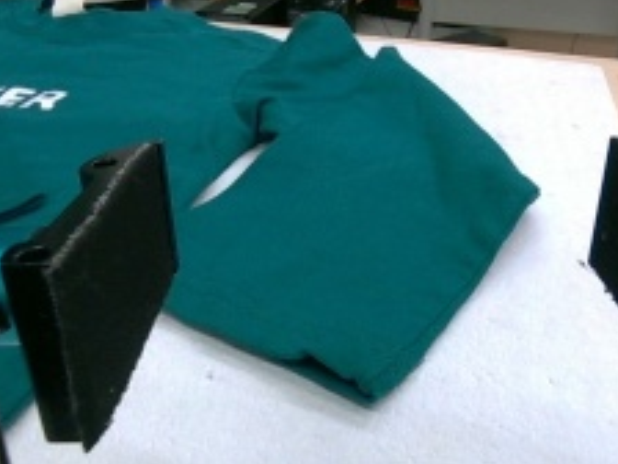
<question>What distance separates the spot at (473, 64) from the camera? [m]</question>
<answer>0.389</answer>
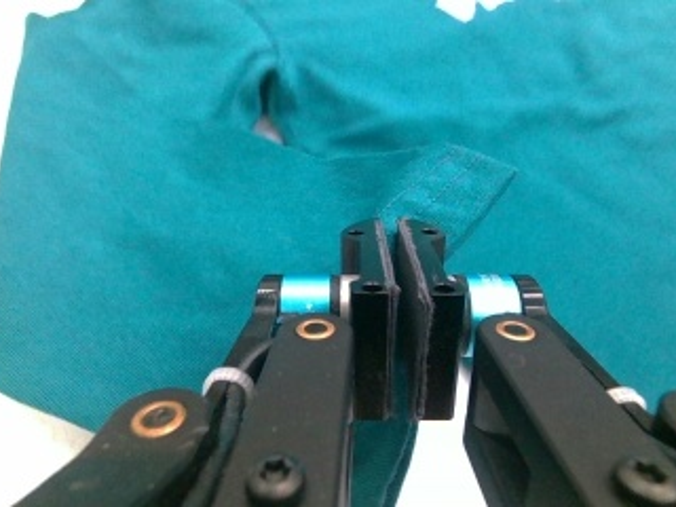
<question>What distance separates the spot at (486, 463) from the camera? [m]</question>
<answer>0.073</answer>
